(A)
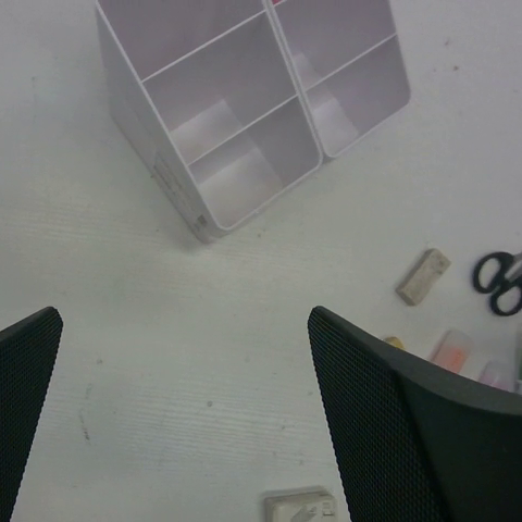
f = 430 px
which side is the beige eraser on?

Right.

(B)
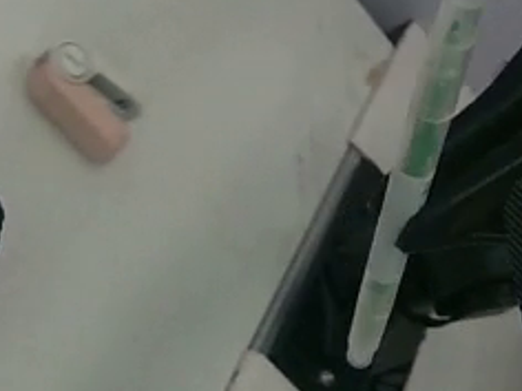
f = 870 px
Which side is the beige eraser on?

Left.

